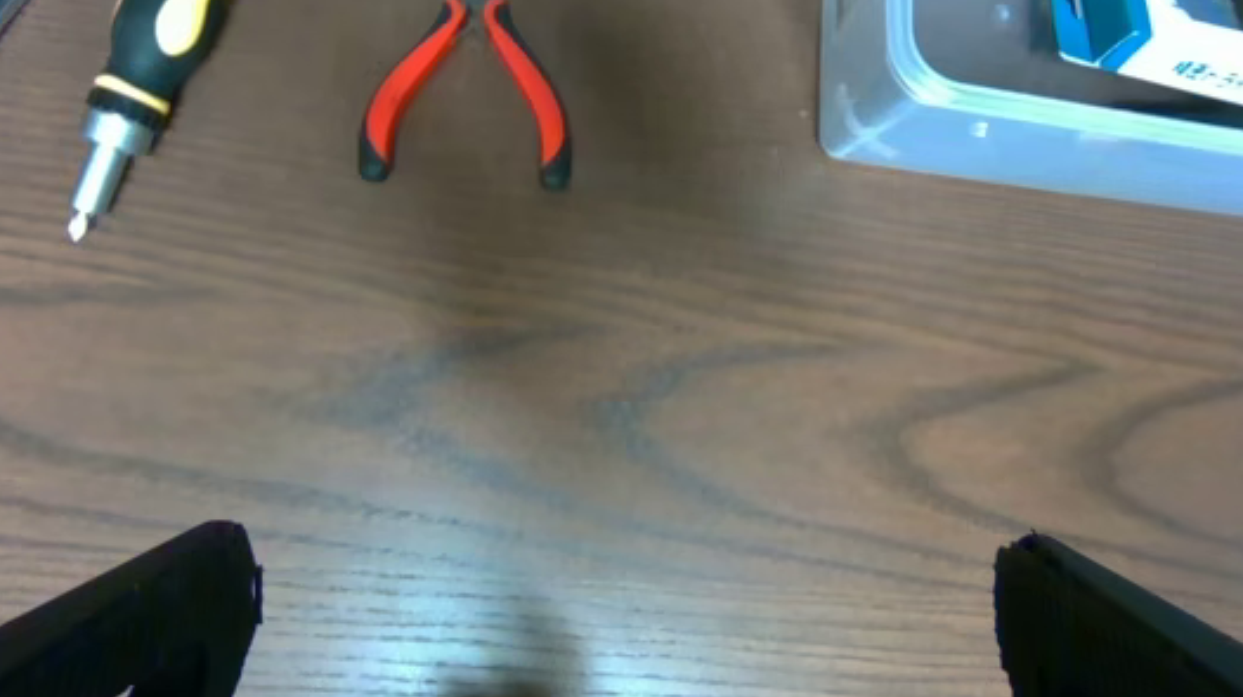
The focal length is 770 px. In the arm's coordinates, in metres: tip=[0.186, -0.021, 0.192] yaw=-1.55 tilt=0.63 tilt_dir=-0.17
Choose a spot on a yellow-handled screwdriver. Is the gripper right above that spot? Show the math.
Yellow-handled screwdriver: pixel (171, 5)
Going straight down, the gripper lands at: (553, 469)
Error right in the picture: about -0.143 m
Error up in the picture: about 0.163 m
Picture right, in the arm's axes = (cos(yaw), sin(yaw)) = (cos(-1.55), sin(-1.55)) = (0.021, -1.000)
Picture up, in the arm's axes = (-sin(yaw), cos(yaw)) = (1.000, 0.021)
Move = error right * picture right + error up * picture up = -0.143 * (0.021, -1.000) + 0.163 * (1.000, 0.021) = (0.160, 0.146) m
Target = tip + move = (0.186, -0.021) + (0.160, 0.146) = (0.346, 0.125) m
Length of the move = sqrt(0.160^2 + 0.146^2) = 0.217 m
Lined up (within 0.02 m)? 0.217 >= 0.02, so no
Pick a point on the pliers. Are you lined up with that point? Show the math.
Pliers: pixel (414, 72)
Going straight down, the gripper lands at: (553, 469)
Error right in the picture: about -0.059 m
Error up in the picture: about 0.153 m
Picture right, in the arm's axes = (cos(yaw), sin(yaw)) = (cos(-1.55), sin(-1.55)) = (0.021, -1.000)
Picture up, in the arm's axes = (-sin(yaw), cos(yaw)) = (1.000, 0.021)
Move = error right * picture right + error up * picture up = -0.059 * (0.021, -1.000) + 0.153 * (1.000, 0.021) = (0.152, 0.062) m
Target = tip + move = (0.186, -0.021) + (0.152, 0.062) = (0.338, 0.041) m
Length of the move = sqrt(0.152^2 + 0.062^2) = 0.164 m
Lined up (within 0.02 m)? 0.164 >= 0.02, so no
